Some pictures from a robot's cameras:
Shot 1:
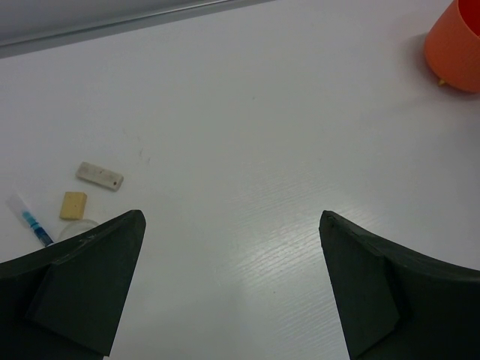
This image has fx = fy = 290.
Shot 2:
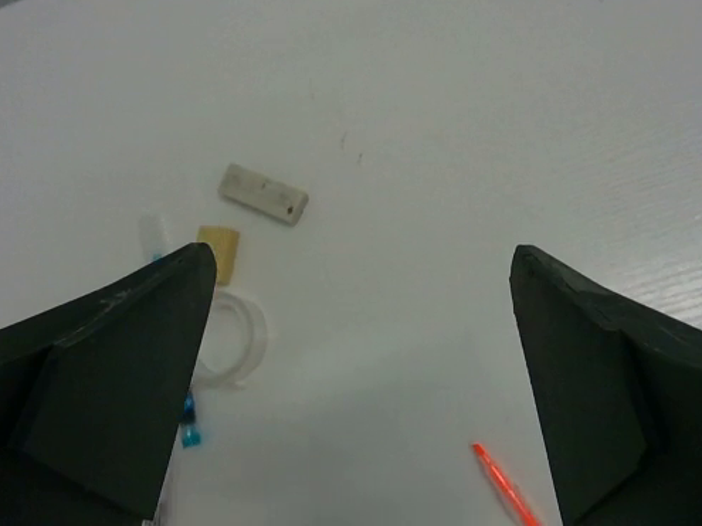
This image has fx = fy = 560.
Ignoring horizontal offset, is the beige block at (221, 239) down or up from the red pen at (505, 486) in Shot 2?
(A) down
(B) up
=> B
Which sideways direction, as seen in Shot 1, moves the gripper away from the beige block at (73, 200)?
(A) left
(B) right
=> B
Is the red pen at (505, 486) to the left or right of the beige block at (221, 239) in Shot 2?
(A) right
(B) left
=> A
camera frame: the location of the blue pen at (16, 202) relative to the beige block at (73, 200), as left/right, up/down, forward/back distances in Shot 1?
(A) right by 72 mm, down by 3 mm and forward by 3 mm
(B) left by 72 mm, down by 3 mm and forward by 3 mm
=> B
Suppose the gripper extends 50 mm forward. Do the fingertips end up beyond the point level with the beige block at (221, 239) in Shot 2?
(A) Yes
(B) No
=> B
